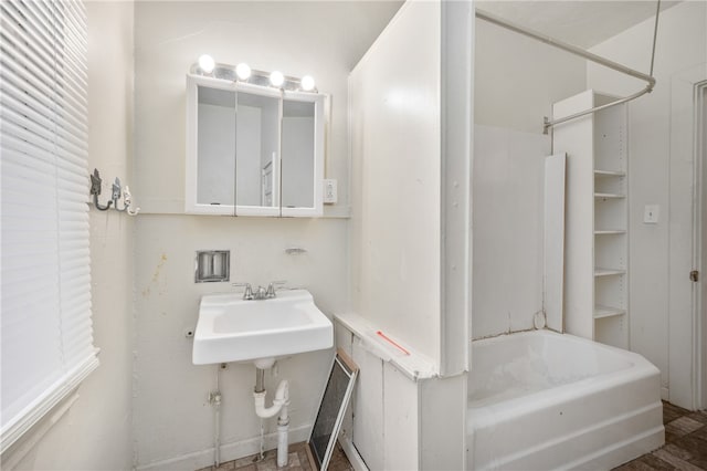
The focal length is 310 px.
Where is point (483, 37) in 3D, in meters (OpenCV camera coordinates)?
(0.88, -1.34, 2.12)

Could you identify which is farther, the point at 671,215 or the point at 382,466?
the point at 671,215

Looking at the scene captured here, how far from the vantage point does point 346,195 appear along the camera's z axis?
1907 mm

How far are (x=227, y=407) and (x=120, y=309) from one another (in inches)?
29.7

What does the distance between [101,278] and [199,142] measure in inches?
29.4

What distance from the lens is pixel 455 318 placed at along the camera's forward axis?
1145 millimetres

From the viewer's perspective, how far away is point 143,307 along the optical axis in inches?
60.8

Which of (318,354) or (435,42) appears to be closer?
(435,42)

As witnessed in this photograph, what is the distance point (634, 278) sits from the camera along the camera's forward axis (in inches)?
88.3

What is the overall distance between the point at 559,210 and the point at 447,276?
1.46 metres

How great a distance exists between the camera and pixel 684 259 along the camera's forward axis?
78.9 inches

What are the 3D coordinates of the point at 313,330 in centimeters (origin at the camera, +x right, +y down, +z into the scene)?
(-17, 40, 132)

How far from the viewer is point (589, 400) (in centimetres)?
143

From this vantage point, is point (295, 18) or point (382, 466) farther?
point (295, 18)

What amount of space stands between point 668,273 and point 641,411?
1031mm

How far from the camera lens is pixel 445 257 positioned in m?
1.12

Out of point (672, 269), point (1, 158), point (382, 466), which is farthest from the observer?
point (672, 269)

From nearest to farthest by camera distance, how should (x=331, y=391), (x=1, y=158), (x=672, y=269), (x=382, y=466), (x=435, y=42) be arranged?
(x=1, y=158) < (x=435, y=42) < (x=382, y=466) < (x=331, y=391) < (x=672, y=269)

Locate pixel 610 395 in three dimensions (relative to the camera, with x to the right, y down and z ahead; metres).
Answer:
(1.21, 0.75, 1.48)

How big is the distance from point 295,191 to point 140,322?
100 centimetres

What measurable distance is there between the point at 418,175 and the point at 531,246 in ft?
4.45

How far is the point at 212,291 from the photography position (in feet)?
5.43

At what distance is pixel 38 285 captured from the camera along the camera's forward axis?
0.72m
